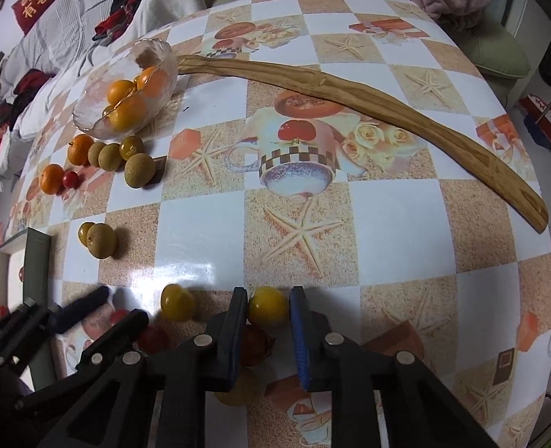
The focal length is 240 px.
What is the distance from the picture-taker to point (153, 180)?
6.75 inches

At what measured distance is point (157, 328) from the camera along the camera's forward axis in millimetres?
132

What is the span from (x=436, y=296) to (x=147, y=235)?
19.9cm

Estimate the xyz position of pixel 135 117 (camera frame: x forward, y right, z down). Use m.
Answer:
(0.170, -0.122, -0.096)

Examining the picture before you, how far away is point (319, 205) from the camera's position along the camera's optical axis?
142 mm

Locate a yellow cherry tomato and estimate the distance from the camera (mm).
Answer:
(268, 306), 110 mm

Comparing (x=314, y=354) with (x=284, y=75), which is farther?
(x=284, y=75)

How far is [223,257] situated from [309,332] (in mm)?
77

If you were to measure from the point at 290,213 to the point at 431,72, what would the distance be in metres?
0.204

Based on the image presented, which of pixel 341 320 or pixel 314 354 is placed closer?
pixel 314 354

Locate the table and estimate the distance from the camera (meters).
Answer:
[389,219], 0.132 meters

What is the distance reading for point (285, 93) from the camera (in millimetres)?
174

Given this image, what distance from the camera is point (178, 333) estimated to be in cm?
13.2

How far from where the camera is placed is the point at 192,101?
19.2 centimetres

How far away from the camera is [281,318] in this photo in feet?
0.367

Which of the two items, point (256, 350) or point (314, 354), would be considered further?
point (256, 350)

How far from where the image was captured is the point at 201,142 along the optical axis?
0.173m

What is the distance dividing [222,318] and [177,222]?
0.281ft

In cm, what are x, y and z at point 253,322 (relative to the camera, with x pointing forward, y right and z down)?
(11.3, -1.1, 5.0)
